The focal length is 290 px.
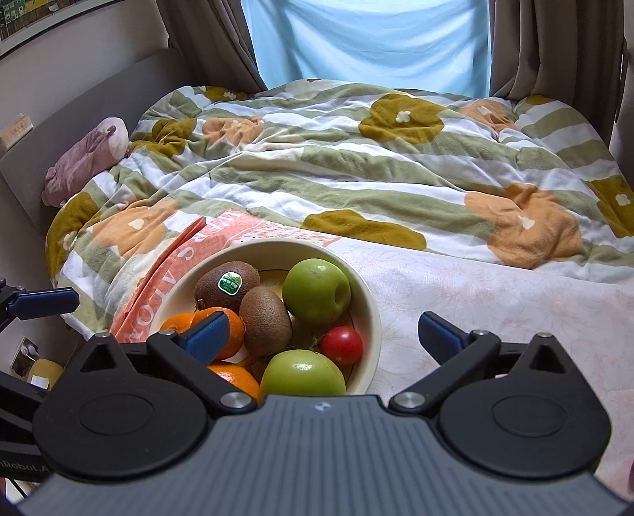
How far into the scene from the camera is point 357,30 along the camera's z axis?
1088 mm

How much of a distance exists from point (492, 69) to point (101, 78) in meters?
1.68

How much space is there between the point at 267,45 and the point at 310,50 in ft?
0.79

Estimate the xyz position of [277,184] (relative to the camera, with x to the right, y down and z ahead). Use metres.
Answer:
(-0.112, -0.153, 0.743)

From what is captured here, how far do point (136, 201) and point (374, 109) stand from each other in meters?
0.79

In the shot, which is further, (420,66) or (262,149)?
(420,66)

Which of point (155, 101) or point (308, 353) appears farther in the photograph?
point (155, 101)

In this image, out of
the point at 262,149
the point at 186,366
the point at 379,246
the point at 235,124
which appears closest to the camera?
the point at 186,366

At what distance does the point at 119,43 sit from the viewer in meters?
0.91

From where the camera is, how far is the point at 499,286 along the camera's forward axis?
9.51 inches

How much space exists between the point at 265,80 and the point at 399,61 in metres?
0.71

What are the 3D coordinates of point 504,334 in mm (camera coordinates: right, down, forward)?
(156, 77, 208)

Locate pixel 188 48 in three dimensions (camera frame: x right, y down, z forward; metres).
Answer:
(-0.695, -1.025, 1.187)

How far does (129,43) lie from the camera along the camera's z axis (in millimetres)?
970

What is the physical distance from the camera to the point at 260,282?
0.28 meters

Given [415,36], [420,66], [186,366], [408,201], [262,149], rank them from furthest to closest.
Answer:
[420,66], [415,36], [262,149], [408,201], [186,366]

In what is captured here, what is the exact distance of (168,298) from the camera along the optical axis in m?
0.25

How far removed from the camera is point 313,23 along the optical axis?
1.12 meters

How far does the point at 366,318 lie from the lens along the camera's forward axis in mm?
214

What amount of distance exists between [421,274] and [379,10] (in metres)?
1.29

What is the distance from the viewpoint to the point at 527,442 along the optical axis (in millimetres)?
35

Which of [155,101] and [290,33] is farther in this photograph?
[290,33]

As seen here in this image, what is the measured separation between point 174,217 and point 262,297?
0.63 meters
